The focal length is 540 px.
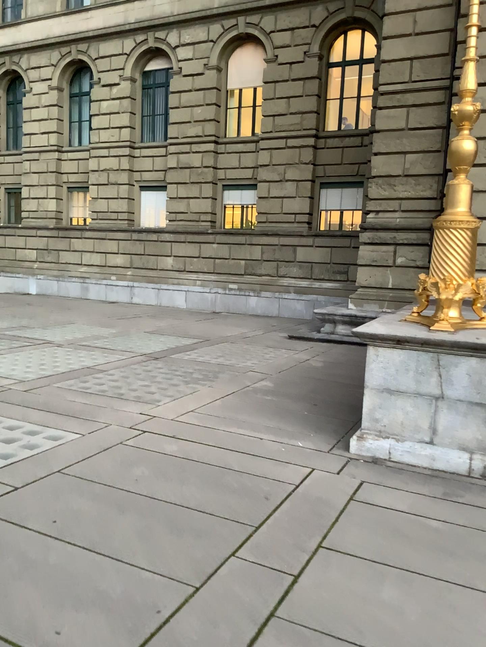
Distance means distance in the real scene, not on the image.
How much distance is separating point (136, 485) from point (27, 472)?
0.85 metres

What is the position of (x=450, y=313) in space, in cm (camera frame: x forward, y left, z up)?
(472, -183, 3)

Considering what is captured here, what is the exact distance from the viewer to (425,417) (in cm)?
465

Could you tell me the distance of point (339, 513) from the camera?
144 inches

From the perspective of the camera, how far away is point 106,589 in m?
2.68

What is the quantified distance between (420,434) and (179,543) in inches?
97.5

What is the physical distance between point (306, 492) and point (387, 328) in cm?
165

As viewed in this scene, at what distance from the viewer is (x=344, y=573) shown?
2945mm

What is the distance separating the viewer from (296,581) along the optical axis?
112 inches

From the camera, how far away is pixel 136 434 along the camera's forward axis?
492 cm

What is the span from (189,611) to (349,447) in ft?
8.59

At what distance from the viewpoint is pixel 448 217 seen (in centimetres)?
482

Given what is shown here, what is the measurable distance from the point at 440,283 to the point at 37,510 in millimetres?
3710

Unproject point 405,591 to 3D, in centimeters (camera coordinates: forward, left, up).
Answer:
(281, -85, -144)

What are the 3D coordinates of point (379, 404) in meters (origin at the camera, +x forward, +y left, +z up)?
(4.83, -1.24, -0.79)

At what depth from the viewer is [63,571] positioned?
281cm

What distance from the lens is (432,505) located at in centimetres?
385
